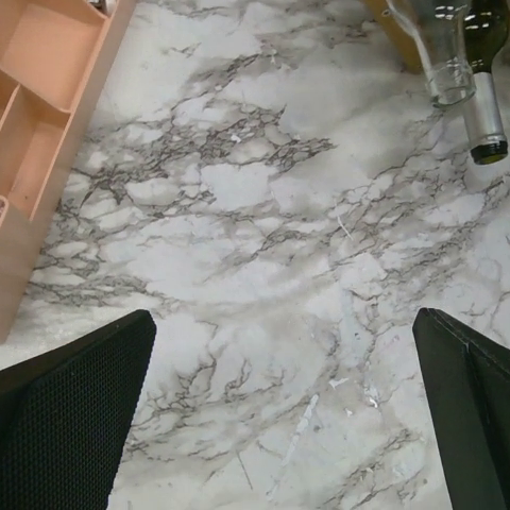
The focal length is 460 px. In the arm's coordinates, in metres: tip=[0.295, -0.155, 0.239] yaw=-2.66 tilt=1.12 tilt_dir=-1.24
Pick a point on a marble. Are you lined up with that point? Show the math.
Marble: at (284, 213)
Going straight down, the gripper lands at: (206, 346)
Error right in the picture ≈ 0.060 m
Error up in the picture ≈ 0.112 m
Picture right, in the arm's axes = (cos(yaw), sin(yaw)) = (cos(-2.66), sin(-2.66)) = (-0.886, -0.463)
Picture up, in the arm's axes = (-sin(yaw), cos(yaw)) = (0.463, -0.886)
Move = error right × picture right + error up × picture up = 0.060 × (-0.886, -0.463) + 0.112 × (0.463, -0.886) = (-0.001, -0.127) m
Goal = tip + move = (0.295, -0.155) + (-0.001, -0.127) = (0.294, -0.282) m
Length of the move = √((-0.001)² + (-0.127)²) = 0.127 m
Lined up (within 0.02 m)? 0.127 ≥ 0.02, so no
